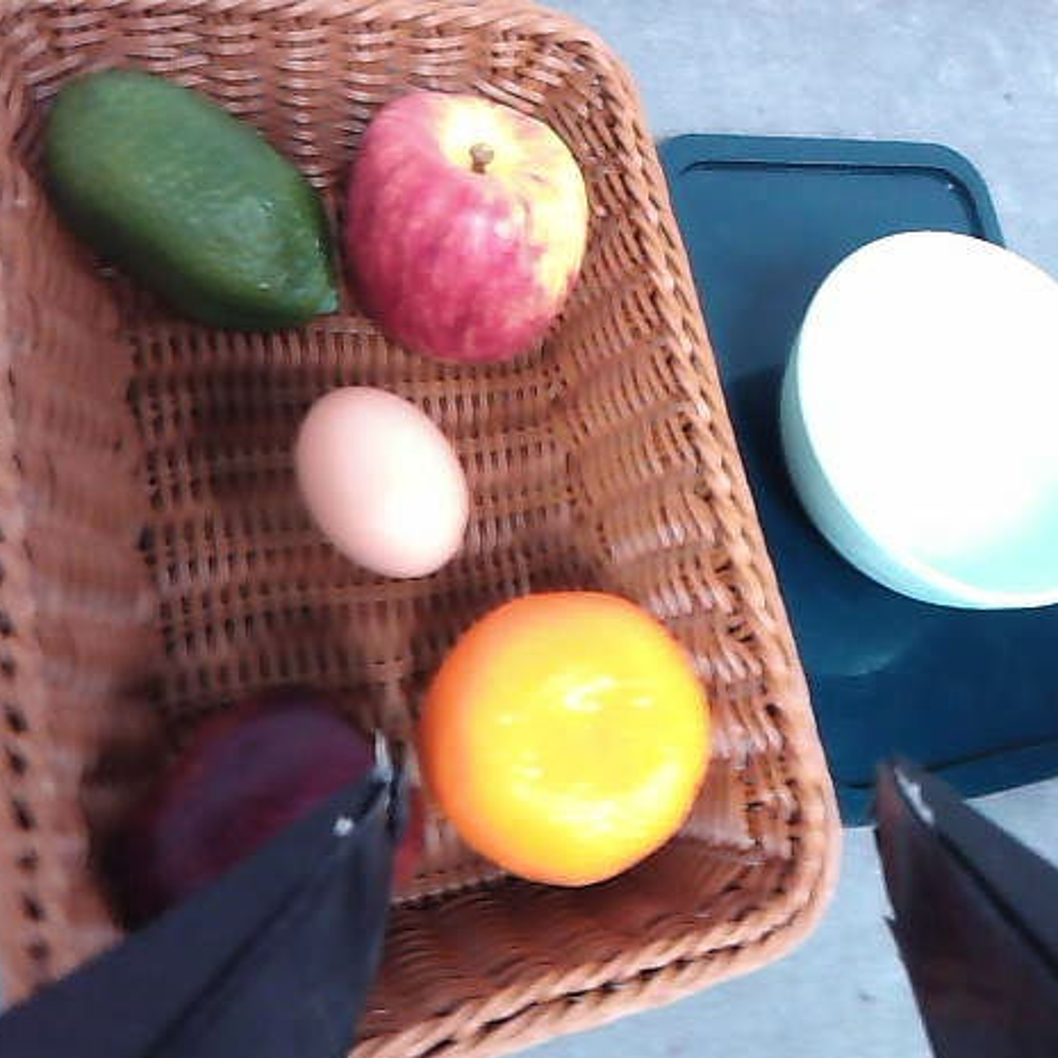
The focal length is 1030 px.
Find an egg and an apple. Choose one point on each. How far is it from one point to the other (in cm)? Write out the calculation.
Egg: at (383, 478), depth ≈ 28.2 cm
Apple: at (467, 224), depth ≈ 28.1 cm
Offset in the image plane ≈ 7.3 cm
Depth offset = 28.2 − 28.1 = 0.1 cm
Straight-line distance = √(offset in the image plane² + depth offset²) = √(7.3² + 0.1²) = 7.3 cm
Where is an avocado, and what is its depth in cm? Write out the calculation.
Pixel: (192, 199)
Opposite edges: (139, 280), (247, 125)
Size in pixels = √((247 − 139)² + (280 − 125)²) = 189 px
True size ≈ 5.2 cm
Distance from the camera = focal length × true size ÷ size in pixels = 1030 × 5.2 ÷ 189 = 28.3 cm
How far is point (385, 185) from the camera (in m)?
0.28
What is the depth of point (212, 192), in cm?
27.7
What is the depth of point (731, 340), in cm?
40.2
